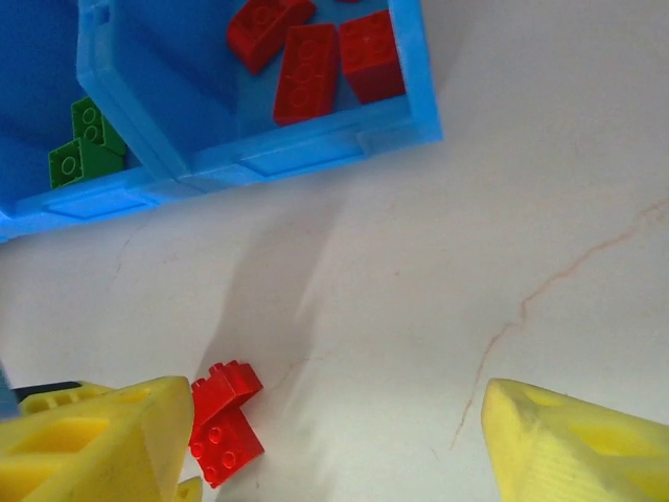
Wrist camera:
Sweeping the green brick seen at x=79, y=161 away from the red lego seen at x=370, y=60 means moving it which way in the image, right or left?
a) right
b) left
b
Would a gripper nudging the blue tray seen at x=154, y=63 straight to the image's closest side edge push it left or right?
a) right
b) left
b
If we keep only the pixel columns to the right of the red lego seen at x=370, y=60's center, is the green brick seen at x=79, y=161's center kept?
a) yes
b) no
b
